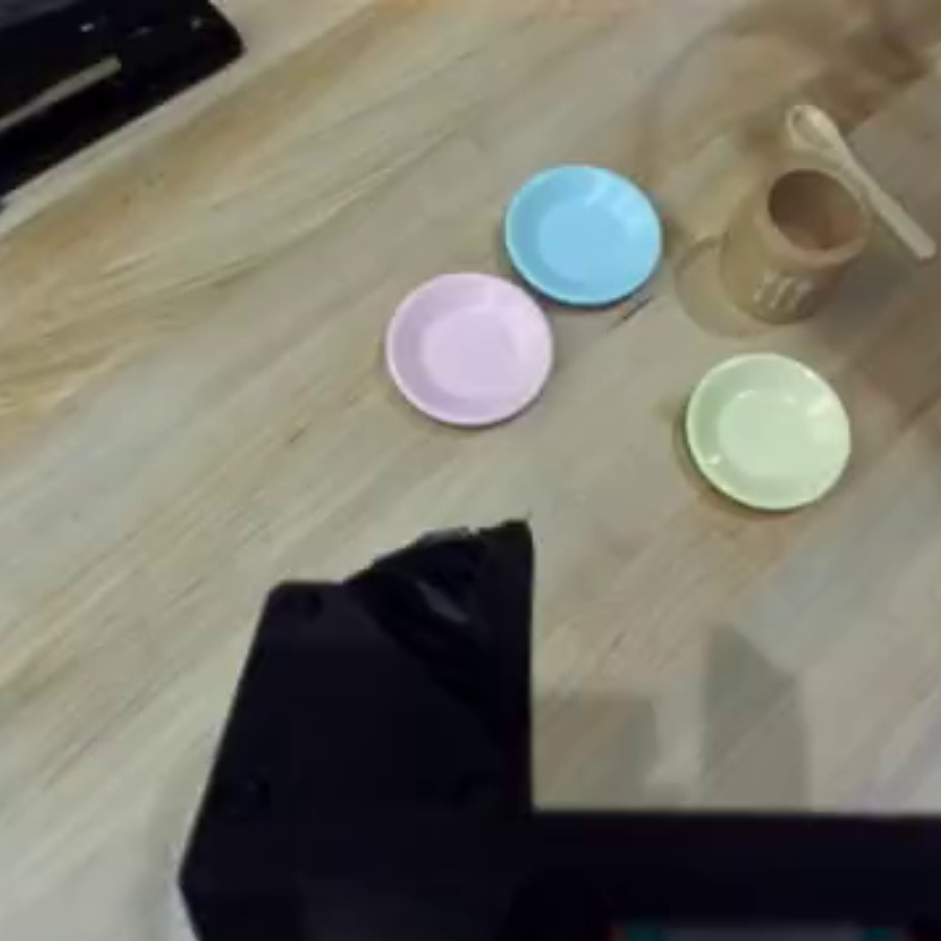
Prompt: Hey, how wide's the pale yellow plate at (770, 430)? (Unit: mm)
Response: 81

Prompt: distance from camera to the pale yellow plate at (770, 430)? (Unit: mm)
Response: 466

